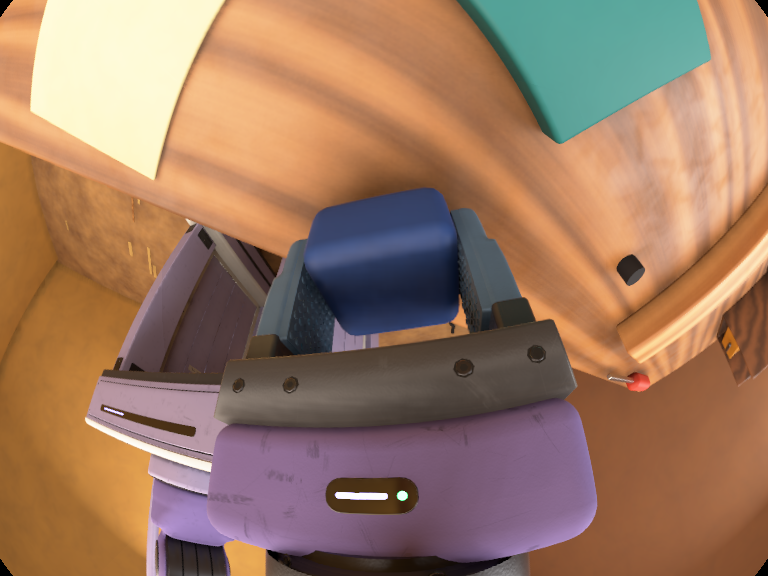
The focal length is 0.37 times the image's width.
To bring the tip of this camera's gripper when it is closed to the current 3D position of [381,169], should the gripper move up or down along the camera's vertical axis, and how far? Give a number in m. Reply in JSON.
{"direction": "up", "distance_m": 0.042}

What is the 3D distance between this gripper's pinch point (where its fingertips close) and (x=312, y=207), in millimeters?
50

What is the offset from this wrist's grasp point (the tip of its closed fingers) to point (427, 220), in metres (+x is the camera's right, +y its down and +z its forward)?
(0.014, -0.008, -0.034)

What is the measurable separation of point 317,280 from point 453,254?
0.05 metres

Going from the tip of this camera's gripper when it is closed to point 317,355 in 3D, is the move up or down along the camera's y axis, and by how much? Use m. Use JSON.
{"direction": "down", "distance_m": 0.033}

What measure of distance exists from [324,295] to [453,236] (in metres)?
0.06

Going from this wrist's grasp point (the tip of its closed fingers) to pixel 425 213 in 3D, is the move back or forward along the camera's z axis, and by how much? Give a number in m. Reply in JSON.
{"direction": "back", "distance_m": 0.031}

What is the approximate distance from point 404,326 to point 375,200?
2.32 inches

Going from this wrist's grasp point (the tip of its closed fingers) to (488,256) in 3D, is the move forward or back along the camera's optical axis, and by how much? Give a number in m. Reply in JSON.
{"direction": "back", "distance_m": 0.041}

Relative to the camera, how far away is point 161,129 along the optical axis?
95mm

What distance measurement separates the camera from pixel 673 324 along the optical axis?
18.6 cm

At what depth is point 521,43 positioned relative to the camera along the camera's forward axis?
6.7 centimetres

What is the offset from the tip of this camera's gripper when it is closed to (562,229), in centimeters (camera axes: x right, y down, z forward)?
(11.3, -2.2, 2.4)

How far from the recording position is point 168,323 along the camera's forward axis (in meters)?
0.66

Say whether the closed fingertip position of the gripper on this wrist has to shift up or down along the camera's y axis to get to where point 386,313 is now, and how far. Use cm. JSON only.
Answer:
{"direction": "down", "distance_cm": 2.7}

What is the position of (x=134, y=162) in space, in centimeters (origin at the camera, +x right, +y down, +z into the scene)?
(-14.1, -7.1, 10.4)

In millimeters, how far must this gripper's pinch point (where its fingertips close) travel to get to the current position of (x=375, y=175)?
40

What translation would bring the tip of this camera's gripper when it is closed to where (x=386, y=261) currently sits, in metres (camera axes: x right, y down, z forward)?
(-0.001, 0.006, -0.030)

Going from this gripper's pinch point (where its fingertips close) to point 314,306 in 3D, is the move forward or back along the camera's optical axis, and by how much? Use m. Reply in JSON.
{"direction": "back", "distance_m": 0.018}

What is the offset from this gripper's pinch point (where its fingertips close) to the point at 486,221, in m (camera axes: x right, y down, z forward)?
(0.057, -0.023, 0.021)
